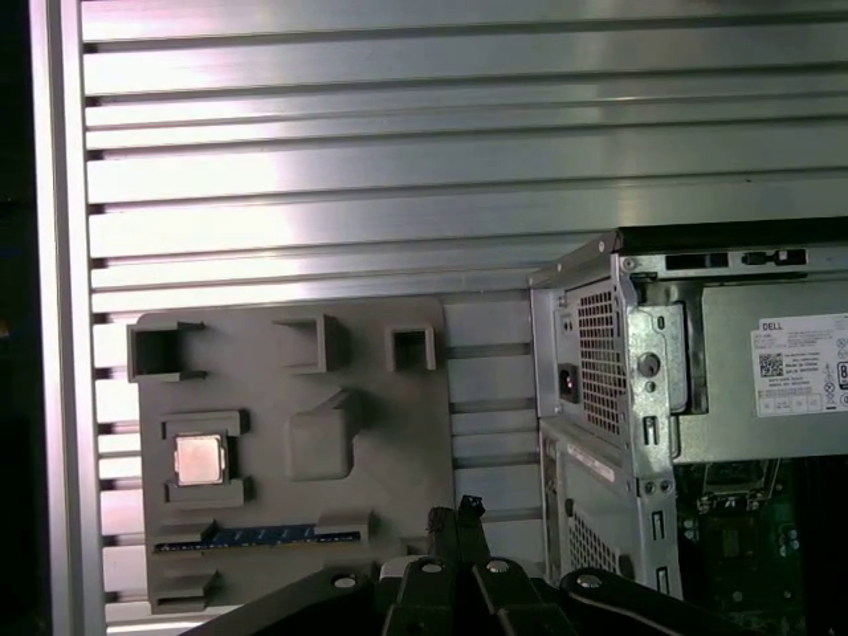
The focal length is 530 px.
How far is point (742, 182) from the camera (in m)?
0.392
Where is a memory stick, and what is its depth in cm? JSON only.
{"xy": [253, 537], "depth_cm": 35.4}
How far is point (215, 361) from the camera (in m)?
0.374
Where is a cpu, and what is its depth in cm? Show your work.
Pixel: (200, 459)
Opposite edges: (173, 460), (225, 458)
Span in the image = sqrt((225 - 173)^2 + (460 - 458)^2) = 52 px
True span: about 3.5 cm
Distance = focal length * true span / span in the image = 530 * 3.5 / 52 = 35.7 cm
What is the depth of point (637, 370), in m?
0.212
